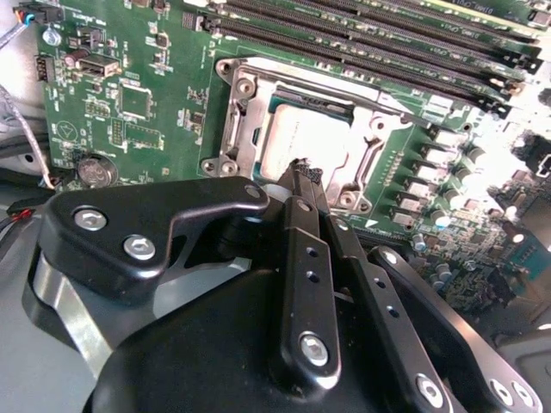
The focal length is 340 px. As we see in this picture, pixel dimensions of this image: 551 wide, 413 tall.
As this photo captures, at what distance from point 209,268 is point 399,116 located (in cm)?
12.5

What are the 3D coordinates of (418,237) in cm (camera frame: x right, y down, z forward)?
(8.8, 2.0, 20.8)

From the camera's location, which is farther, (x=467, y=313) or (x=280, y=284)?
(x=467, y=313)

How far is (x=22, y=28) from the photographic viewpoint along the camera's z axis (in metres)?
0.14

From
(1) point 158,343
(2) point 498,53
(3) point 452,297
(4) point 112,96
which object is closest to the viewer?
(1) point 158,343

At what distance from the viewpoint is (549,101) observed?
0.16 m

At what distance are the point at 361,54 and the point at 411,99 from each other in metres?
0.04

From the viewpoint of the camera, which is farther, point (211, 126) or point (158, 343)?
point (211, 126)

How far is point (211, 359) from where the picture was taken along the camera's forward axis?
61 mm

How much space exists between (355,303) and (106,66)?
6.11 inches

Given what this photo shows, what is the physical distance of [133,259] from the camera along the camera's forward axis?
0.224ft

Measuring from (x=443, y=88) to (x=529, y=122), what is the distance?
0.166 feet

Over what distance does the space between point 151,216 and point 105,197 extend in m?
0.01

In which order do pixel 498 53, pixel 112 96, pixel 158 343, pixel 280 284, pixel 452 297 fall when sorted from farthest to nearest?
pixel 452 297 > pixel 112 96 > pixel 498 53 > pixel 280 284 > pixel 158 343

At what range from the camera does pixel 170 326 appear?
0.210ft

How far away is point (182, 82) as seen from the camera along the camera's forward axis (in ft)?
0.57

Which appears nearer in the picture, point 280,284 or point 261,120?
point 280,284

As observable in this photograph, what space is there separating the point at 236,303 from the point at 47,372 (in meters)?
0.13

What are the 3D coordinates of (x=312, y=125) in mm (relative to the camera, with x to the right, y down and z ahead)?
(19, -40, 171)

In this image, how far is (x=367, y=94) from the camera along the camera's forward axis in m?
0.17

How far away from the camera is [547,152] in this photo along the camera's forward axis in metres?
0.17

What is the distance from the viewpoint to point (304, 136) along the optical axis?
174 mm

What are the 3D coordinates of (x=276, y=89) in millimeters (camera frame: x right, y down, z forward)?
(1, -57, 168)
